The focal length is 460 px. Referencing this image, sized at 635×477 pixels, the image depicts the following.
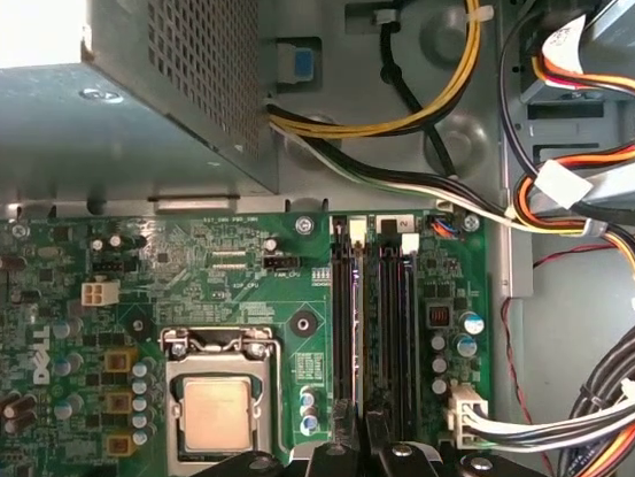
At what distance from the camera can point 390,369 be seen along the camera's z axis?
187mm

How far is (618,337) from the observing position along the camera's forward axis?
0.672ft

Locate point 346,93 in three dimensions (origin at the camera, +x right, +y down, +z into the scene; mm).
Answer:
(14, -67, 212)

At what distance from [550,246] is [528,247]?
1.4 centimetres

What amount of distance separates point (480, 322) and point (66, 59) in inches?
6.73

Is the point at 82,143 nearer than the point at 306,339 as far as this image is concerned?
Yes

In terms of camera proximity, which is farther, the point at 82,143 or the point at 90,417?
the point at 90,417

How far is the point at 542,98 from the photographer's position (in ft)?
0.626

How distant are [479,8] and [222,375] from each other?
17.3 centimetres

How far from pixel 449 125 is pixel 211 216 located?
0.117m

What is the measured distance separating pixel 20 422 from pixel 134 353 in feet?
0.191

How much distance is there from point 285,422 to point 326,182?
0.355ft

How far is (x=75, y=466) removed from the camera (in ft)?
0.679

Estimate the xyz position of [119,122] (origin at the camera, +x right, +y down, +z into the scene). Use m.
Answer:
(-0.039, -0.023, 0.092)

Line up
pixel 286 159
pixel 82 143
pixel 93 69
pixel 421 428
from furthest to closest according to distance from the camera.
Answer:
pixel 286 159
pixel 421 428
pixel 82 143
pixel 93 69

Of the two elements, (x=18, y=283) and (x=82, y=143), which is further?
(x=18, y=283)

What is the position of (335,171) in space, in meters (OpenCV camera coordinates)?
(0.009, -0.030, 0.209)

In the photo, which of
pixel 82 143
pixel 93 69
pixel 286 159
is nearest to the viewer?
pixel 93 69

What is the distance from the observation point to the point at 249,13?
0.163 m

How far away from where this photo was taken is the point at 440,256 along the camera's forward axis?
0.196 meters

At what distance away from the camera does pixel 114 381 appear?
205mm

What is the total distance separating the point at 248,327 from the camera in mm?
202

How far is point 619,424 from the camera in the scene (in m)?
0.136
